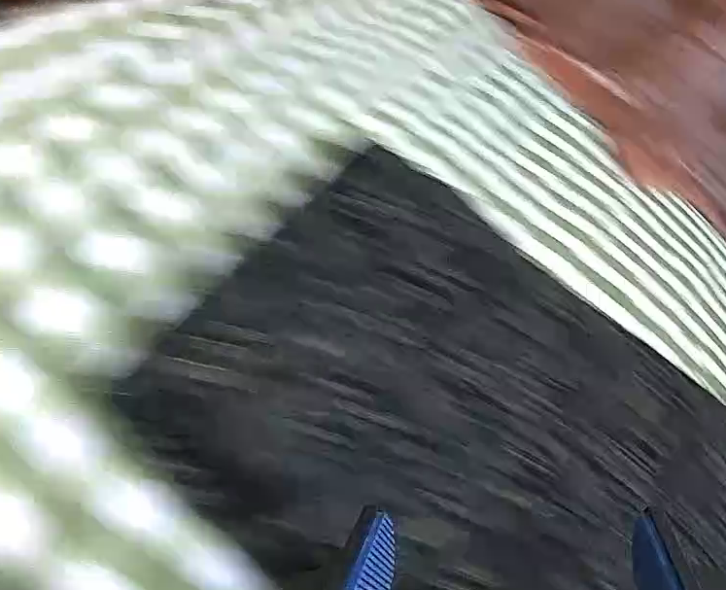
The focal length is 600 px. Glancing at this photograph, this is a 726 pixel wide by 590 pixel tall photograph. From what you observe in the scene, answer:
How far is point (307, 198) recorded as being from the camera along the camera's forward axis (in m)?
0.26

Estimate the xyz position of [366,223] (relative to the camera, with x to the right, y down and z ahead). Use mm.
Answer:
(1, -31, 257)

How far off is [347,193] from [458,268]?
60mm

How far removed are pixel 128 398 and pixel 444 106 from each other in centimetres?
28.3

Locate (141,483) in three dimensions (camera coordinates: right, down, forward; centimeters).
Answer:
(-6.5, 5.0, 15.6)

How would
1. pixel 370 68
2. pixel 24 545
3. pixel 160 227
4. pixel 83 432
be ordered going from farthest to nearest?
pixel 370 68, pixel 160 227, pixel 83 432, pixel 24 545

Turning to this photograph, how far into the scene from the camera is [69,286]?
17.9cm

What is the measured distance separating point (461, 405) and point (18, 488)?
5.87 inches

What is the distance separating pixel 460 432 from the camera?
0.658ft

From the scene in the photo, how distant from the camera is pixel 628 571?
18.7 cm

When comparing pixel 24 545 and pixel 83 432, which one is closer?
pixel 24 545

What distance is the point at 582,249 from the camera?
346 millimetres

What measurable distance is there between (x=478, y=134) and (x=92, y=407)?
0.969ft

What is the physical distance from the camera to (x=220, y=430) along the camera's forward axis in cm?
16.8

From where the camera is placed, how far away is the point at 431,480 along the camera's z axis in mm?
183

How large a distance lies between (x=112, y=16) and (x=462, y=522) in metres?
0.28

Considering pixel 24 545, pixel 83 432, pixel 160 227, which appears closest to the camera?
pixel 24 545

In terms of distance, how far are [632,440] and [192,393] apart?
0.19m

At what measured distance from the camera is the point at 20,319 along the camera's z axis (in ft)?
0.54

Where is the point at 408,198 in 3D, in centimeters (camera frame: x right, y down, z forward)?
(2.0, -4.5, 28.2)

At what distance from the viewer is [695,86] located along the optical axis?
455 millimetres

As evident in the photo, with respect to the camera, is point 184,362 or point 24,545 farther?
point 184,362
